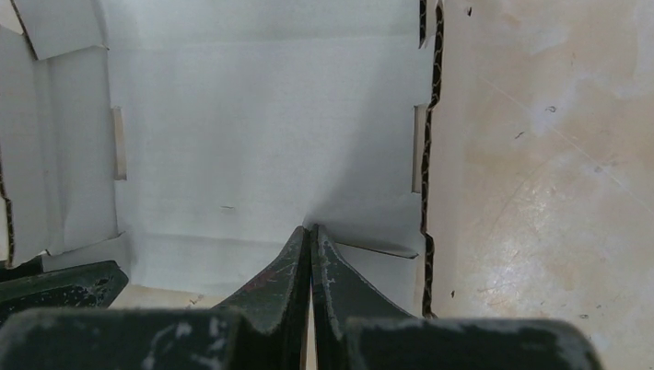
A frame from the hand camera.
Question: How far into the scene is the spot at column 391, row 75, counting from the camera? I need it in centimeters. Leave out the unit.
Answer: 13.2

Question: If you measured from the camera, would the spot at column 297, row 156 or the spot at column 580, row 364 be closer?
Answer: spot at column 580, row 364

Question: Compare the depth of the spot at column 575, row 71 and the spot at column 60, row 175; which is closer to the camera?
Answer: spot at column 575, row 71

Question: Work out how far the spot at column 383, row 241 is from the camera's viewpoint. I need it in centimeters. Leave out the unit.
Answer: 14.1

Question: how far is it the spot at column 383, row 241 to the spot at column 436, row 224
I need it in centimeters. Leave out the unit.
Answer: 1.9

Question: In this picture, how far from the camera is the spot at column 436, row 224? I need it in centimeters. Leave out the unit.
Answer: 13.9

